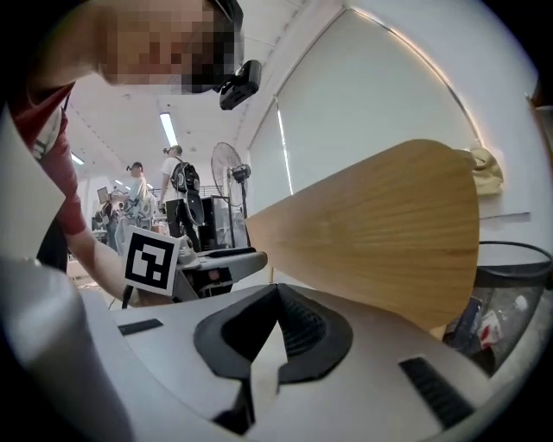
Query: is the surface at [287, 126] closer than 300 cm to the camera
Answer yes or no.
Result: yes
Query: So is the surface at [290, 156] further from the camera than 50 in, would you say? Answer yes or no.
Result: yes
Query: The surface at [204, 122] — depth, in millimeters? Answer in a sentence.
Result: From the viewpoint of this photo, the surface at [204, 122] is 2354 mm away.
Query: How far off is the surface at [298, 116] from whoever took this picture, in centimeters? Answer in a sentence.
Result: In this image, the depth of the surface at [298, 116] is roughly 139.9 cm.
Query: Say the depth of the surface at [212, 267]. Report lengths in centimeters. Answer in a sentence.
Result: The depth of the surface at [212, 267] is 14.1 cm.
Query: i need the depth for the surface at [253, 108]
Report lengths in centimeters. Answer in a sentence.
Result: From where the picture was taken, the surface at [253, 108] is about 211.2 cm away.
